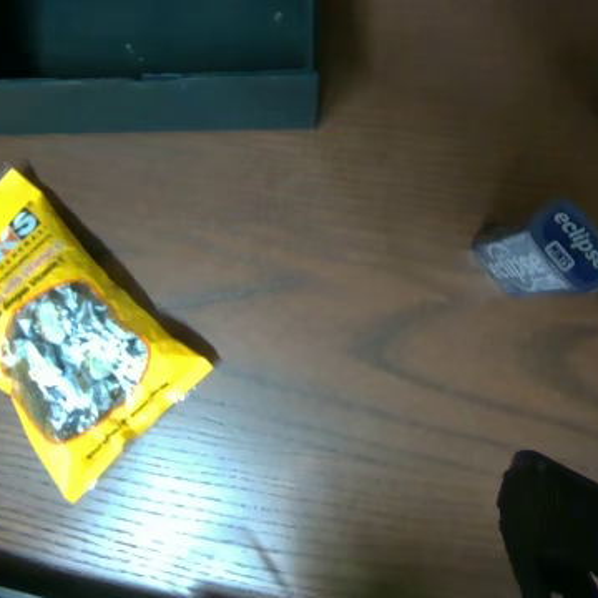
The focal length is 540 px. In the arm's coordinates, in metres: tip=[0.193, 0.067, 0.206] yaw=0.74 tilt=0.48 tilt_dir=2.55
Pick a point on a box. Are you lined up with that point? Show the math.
Box: pixel (29, 65)
Going straight down, the gripper lands at: (284, 371)
Offset right in the picture ~ -0.156 m
Offset up in the picture ~ 0.183 m
Picture right, in the arm's axes = (cos(yaw), sin(yaw)) = (cos(0.74), sin(0.74)) = (0.738, 0.674)
Picture up, in the arm's axes = (-sin(yaw), cos(yaw)) = (-0.674, 0.738)
Move = offset right * picture right + offset up * picture up = -0.156 * (0.738, 0.674) + 0.183 * (-0.674, 0.738) = (-0.238, 0.030) m
New position = tip + move = (0.193, 0.067) + (-0.238, 0.030) = (-0.045, 0.097) m
Length of the move = sqrt((-0.238)**2 + 0.030**2) = 0.240 m
Lined up (within 0.02 m)? 0.240 >= 0.02, so no
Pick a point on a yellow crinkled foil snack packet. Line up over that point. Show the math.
Yellow crinkled foil snack packet: pixel (14, 304)
Going straight down, the gripper lands at: (284, 371)
Offset right in the picture ~ -0.148 m
Offset up in the picture ~ 0.037 m
Picture right, in the arm's axes = (cos(yaw), sin(yaw)) = (cos(0.74), sin(0.74)) = (0.738, 0.674)
Picture up, in the arm's axes = (-sin(yaw), cos(yaw)) = (-0.674, 0.738)
Move = offset right * picture right + offset up * picture up = -0.148 * (0.738, 0.674) + 0.037 * (-0.674, 0.738) = (-0.134, -0.072) m
New position = tip + move = (0.193, 0.067) + (-0.134, -0.072) = (0.059, -0.005) m
Length of the move = sqrt((-0.134)**2 + (-0.072)**2) = 0.152 m
Lined up before the move (within 0.02 m)? 0.152 >= 0.02, so no
